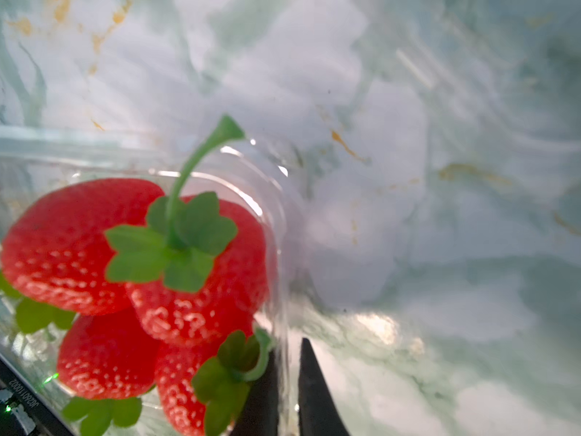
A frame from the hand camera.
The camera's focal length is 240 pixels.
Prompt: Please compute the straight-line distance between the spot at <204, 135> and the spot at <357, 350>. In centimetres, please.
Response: 10.6

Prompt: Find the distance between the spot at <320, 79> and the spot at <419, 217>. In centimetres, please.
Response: 5.4

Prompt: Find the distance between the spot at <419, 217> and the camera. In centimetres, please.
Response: 8.2

